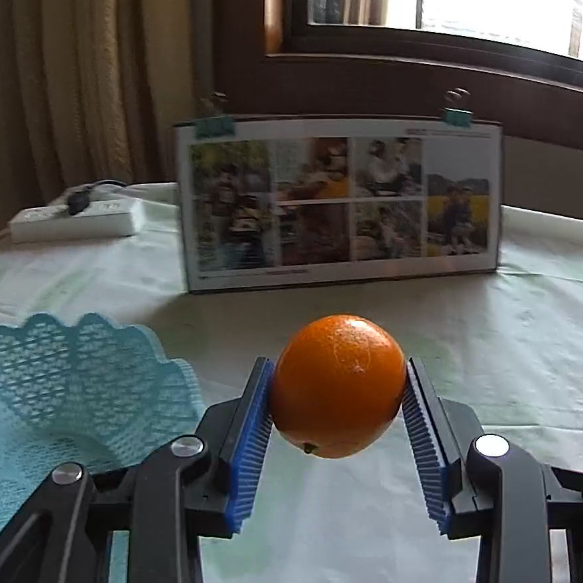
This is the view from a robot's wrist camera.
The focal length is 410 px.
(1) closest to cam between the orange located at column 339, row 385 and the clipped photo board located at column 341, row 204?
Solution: The orange.
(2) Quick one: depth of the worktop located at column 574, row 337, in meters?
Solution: 0.297 m.
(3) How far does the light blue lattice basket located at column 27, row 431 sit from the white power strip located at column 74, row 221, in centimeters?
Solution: 28.4 cm.
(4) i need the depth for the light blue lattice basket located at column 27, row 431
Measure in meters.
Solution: 0.193 m.
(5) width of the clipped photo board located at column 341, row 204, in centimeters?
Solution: 13.9 cm.
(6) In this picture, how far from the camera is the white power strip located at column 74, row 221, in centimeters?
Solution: 40.4 cm.
